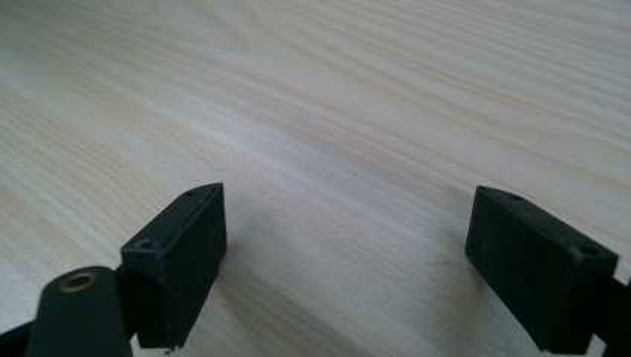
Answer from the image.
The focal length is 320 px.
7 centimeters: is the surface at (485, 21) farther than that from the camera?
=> yes
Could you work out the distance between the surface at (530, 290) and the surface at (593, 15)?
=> ~17.0 centimeters
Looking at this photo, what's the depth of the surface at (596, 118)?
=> ~13.0 centimeters
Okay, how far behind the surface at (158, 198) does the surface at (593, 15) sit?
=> ~4.8 centimeters
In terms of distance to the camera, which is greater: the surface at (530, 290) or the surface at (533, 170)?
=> the surface at (533, 170)
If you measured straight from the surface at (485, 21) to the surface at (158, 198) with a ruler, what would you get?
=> ~17.0 centimeters
